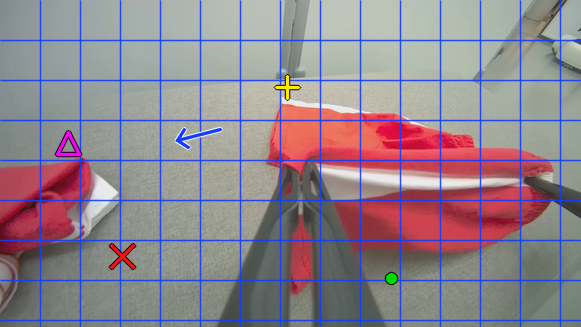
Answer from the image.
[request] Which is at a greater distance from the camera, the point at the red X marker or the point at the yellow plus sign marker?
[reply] the point at the yellow plus sign marker
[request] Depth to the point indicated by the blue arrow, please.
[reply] 29.9 centimeters
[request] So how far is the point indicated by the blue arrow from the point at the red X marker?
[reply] 15.2 centimeters
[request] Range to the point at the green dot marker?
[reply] 22.3 centimeters
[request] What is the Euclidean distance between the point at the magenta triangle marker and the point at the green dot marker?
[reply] 42.4 centimeters
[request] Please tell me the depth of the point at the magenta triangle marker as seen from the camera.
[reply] 28.0 centimeters
